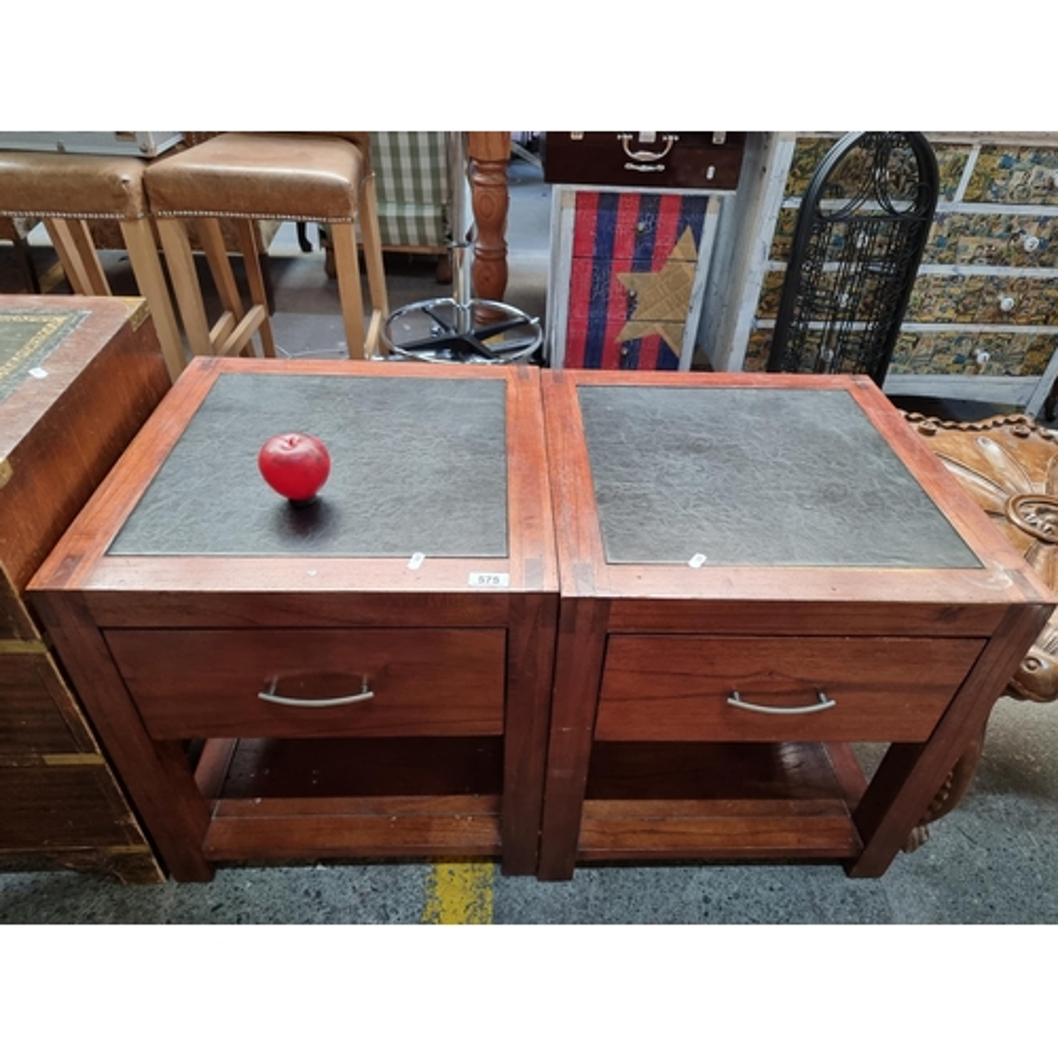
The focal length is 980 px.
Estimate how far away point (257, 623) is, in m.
1.038
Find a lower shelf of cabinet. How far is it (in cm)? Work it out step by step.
Pixel: (352, 798)
Edge pixels: (210, 798), (500, 796)
Apparent size = √((500 − 210)² + (798 − 796)²) = 290 px
True size ≈ 40.7 cm
Depth = focal length × true size ÷ apparent size = 980 × 40.7 ÷ 290 = 137.5 cm
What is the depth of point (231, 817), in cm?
133.9
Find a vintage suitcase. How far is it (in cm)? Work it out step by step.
Pixel: (644, 159)
Edge pixels: (544, 157), (741, 161)
Apparent size = √((741 − 544)² + (161 − 157)²) = 197 px
True size ≈ 43.3 cm
Depth = focal length × true size ÷ apparent size = 980 × 43.3 ÷ 197 = 215.4 cm
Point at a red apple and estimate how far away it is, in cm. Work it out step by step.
Pixel: (295, 466)
Edge pixels: (263, 445), (322, 485)
Apparent size = √((322 − 263)² + (485 − 445)²) = 71 px
True size ≈ 7.8 cm
Depth = focal length × true size ÷ apparent size = 980 × 7.8 ÷ 71 = 107.7 cm
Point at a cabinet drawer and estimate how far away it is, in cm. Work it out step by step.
Pixel: (309, 680)
Edge pixels: (123, 676), (500, 684)
Apparent size = √((500 − 123)² + (684 − 676)²) = 377 px
True size ≈ 42.3 cm
Depth = focal length × true size ÷ apparent size = 980 × 42.3 ÷ 377 = 110.0 cm
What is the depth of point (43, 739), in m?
1.146
